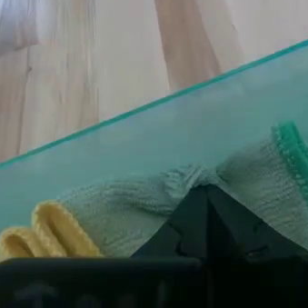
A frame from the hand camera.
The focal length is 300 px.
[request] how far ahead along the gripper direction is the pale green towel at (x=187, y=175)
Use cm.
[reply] 0.6 centimetres
